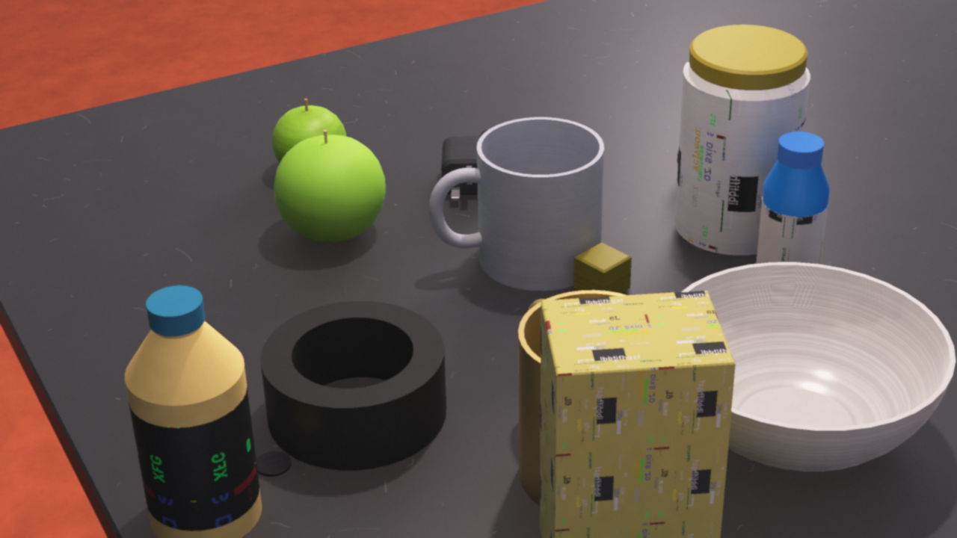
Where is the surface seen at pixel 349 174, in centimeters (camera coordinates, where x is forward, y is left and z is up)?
(111.6, 9.4, 6.9)

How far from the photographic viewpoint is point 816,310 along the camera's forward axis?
3.292ft

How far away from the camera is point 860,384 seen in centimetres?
98.0

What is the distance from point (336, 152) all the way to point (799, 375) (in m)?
0.370

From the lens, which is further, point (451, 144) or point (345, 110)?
point (345, 110)

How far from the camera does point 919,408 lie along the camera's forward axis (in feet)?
2.850

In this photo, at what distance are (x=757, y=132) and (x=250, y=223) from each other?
39.3 centimetres

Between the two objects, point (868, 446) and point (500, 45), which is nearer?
point (868, 446)

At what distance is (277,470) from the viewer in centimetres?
93.3

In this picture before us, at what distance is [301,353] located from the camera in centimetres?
97.8

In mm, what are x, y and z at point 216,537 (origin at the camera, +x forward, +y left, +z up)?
(875, 149, -153)

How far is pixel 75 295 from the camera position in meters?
1.105

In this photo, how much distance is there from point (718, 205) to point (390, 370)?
0.901 feet

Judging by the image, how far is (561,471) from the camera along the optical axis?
2.559ft

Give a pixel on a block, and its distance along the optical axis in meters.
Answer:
[602, 270], 1.068 meters

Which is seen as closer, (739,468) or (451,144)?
(739,468)

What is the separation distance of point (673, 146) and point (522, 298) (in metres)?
0.260

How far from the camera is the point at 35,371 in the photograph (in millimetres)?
1029
